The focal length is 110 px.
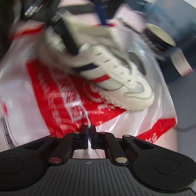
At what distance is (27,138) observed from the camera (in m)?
0.130

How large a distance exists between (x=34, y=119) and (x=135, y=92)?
16.0cm

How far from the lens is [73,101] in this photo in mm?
180

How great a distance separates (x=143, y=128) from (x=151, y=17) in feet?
2.160

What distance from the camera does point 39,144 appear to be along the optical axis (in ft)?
0.232

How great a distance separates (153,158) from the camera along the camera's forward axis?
0.171ft

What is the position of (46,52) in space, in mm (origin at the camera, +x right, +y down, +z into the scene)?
(-73, -66, 140)

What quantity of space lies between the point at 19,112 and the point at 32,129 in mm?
32

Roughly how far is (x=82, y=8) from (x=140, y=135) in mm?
428

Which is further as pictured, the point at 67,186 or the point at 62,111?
the point at 62,111

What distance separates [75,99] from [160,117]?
196 mm

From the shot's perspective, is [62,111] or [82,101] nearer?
[62,111]

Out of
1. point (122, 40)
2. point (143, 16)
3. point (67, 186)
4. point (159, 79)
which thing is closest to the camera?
point (67, 186)

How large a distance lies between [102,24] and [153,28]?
0.273 metres

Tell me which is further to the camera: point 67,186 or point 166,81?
point 166,81

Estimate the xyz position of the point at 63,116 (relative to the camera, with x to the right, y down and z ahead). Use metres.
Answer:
(-0.052, 0.028, 0.165)

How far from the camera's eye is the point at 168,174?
36mm

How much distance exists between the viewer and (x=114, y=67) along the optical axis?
0.491 ft

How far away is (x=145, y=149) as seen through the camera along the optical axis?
7.1 cm

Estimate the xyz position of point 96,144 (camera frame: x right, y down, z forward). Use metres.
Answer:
(-0.001, 0.045, 0.104)

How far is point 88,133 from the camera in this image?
0.122 meters

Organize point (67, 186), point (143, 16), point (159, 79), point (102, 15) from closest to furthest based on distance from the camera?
point (67, 186) < point (102, 15) < point (159, 79) < point (143, 16)

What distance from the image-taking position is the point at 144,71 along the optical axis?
252mm
